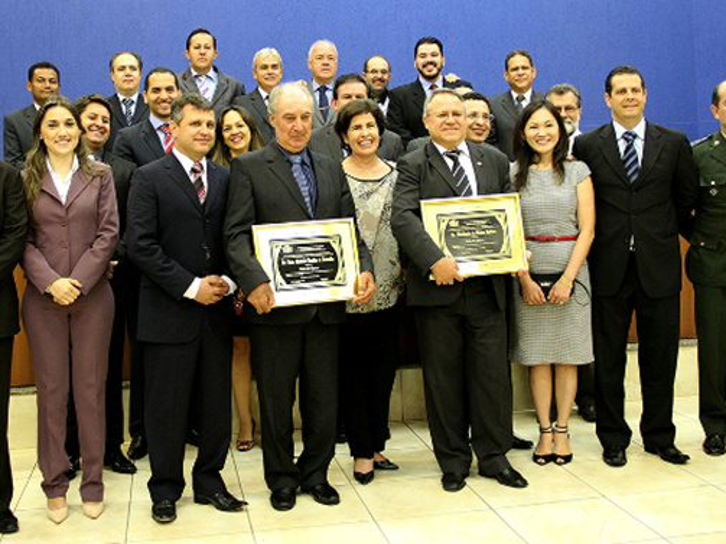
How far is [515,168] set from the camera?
4274 millimetres

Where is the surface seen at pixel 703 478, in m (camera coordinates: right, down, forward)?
(1.54, 0.93, 4.03)

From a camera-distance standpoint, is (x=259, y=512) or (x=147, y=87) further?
(x=147, y=87)

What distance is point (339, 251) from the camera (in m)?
3.70

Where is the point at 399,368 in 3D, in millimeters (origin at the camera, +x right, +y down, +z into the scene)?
(214, 574, 5255)

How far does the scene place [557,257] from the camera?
13.6ft

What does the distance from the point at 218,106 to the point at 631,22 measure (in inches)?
160

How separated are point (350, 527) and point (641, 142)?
2.29 m

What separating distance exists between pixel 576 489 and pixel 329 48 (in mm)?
3040

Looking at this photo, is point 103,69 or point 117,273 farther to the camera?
point 103,69

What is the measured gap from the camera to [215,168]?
3781 mm

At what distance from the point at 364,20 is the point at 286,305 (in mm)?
4356

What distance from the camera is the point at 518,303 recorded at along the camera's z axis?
14.0 ft

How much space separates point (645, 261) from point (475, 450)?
3.94 feet

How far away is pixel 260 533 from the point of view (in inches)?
136

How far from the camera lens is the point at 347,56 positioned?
288 inches

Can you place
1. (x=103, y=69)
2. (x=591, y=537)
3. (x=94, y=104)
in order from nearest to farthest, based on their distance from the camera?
(x=591, y=537) → (x=94, y=104) → (x=103, y=69)

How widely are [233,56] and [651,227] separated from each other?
13.5 feet

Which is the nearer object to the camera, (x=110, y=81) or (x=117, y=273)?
(x=117, y=273)

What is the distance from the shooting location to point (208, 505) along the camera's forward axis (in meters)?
3.78

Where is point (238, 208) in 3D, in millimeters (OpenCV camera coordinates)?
(-516, -264, 3666)

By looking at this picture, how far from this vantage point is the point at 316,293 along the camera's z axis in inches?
144

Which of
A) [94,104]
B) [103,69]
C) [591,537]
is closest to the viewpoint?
[591,537]
